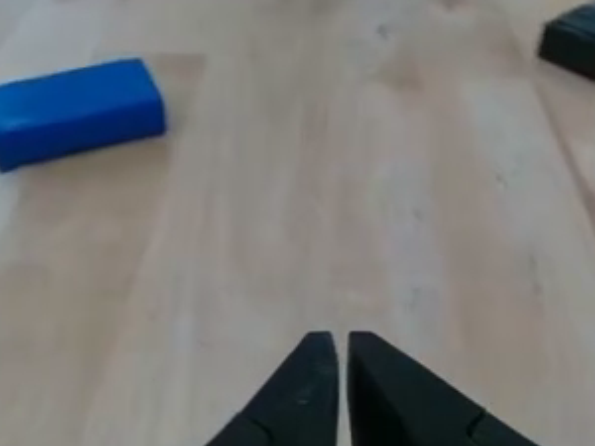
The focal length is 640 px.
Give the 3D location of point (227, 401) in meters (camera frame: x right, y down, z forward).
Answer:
(-0.017, 0.044, 0.155)

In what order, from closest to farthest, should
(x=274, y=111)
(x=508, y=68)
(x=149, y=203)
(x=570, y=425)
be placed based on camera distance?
(x=570, y=425), (x=149, y=203), (x=274, y=111), (x=508, y=68)

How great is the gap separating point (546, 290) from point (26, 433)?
0.467 feet

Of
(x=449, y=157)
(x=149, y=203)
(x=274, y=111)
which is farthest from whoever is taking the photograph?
(x=274, y=111)

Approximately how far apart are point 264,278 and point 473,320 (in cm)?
5.9

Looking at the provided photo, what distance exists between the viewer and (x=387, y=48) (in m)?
0.292

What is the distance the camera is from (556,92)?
265mm

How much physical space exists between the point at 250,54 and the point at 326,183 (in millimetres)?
96

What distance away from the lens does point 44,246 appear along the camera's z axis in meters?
0.194

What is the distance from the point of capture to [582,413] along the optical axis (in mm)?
154

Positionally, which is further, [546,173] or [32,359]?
[546,173]

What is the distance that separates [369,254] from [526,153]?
0.262ft

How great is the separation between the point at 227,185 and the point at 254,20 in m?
0.127

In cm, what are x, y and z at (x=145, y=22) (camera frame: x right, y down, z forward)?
(-7.3, -9.6, 30.9)

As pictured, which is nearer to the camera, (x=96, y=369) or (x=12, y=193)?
(x=96, y=369)

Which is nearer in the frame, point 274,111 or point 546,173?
point 546,173

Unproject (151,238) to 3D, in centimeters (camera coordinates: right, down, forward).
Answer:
(-4.5, 0.5, 19.7)

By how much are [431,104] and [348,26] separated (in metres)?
0.073

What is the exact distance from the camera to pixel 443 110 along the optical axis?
0.254m

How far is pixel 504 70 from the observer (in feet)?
0.914

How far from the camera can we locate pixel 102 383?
15.8cm

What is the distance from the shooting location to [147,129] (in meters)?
0.235

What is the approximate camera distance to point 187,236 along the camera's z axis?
198 millimetres
